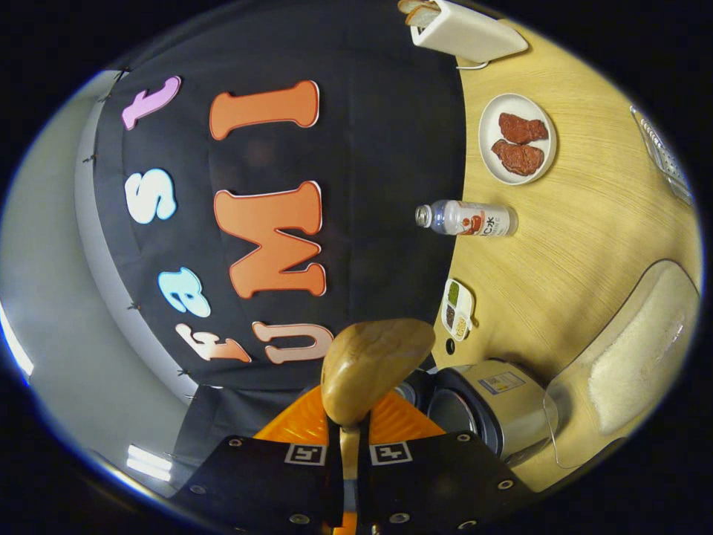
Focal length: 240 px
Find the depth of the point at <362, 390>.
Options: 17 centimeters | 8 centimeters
8 centimeters

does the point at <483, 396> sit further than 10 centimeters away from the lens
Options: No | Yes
Yes

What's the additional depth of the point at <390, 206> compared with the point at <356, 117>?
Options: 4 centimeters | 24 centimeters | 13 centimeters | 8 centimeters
13 centimeters

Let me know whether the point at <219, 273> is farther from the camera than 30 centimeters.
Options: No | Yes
Yes

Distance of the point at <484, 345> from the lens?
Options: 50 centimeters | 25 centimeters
50 centimeters

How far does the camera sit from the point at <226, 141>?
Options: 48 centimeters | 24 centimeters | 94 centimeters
48 centimeters

